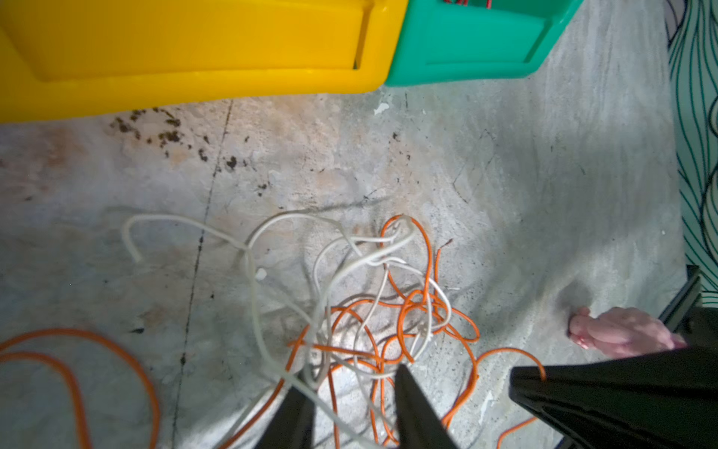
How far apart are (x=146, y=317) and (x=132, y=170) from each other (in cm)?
5.2

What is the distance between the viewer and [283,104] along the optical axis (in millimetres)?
118

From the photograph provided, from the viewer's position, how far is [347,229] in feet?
0.44

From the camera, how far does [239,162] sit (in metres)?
0.11

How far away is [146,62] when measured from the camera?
67 mm

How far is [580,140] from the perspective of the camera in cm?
24.8

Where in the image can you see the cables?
(411, 307)

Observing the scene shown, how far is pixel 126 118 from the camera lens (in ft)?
0.30

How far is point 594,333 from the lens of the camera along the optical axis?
0.20 meters

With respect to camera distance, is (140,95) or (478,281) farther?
(478,281)

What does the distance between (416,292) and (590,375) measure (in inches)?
3.54

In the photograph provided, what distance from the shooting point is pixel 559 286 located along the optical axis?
229 mm

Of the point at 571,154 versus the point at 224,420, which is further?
the point at 571,154

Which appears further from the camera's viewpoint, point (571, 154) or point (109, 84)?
point (571, 154)

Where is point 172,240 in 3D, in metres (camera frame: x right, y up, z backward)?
(-0.071, -0.003, -0.099)

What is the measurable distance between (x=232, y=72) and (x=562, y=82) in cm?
29.2

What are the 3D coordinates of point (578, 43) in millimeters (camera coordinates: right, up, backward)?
(221, 172, -247)
